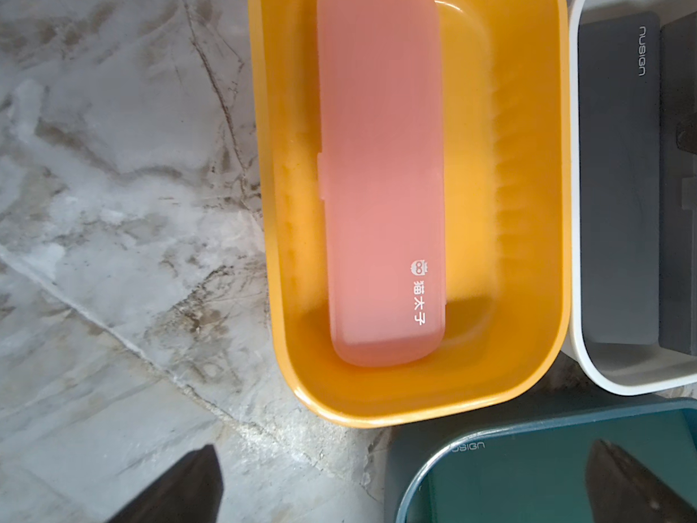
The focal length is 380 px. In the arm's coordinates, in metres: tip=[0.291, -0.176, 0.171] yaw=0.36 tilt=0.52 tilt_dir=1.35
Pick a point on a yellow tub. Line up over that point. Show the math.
Yellow tub: at (266, 132)
Going straight down, the gripper lands at: (336, 333)
Offset right in the picture ≈ -0.035 m
Offset up in the picture ≈ 0.097 m
Picture right, in the arm's axes = (cos(yaw), sin(yaw)) = (cos(0.36), sin(0.36)) = (0.936, 0.352)
Picture up, in the arm's axes = (-sin(yaw), cos(yaw)) = (-0.352, 0.936)
Move = offset right × picture right + offset up × picture up = -0.035 × (0.936, 0.352) + 0.097 × (-0.352, 0.936) = (-0.067, 0.078) m
Target = tip + move = (0.291, -0.176) + (-0.067, 0.078) = (0.224, -0.098) m
Length of the move = √((-0.067)² + 0.078²) = 0.103 m
Lined up before moving (within 0.02 m)? 0.103 ≥ 0.02, so no
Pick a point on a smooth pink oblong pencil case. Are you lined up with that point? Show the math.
Smooth pink oblong pencil case: at (377, 173)
Going straight down, the gripper lands at: (336, 333)
Offset right in the picture ≈ 0.025 m
Offset up in the picture ≈ 0.088 m
Picture right, in the arm's axes = (cos(yaw), sin(yaw)) = (cos(0.36), sin(0.36)) = (0.936, 0.352)
Picture up, in the arm's axes = (-sin(yaw), cos(yaw)) = (-0.352, 0.936)
Move = offset right × picture right + offset up × picture up = 0.025 × (0.936, 0.352) + 0.088 × (-0.352, 0.936) = (-0.008, 0.091) m
Target = tip + move = (0.291, -0.176) + (-0.008, 0.091) = (0.283, -0.085) m
Length of the move = √((-0.008)² + 0.091²) = 0.091 m
Lined up (within 0.02 m)? 0.091 ≥ 0.02, so no
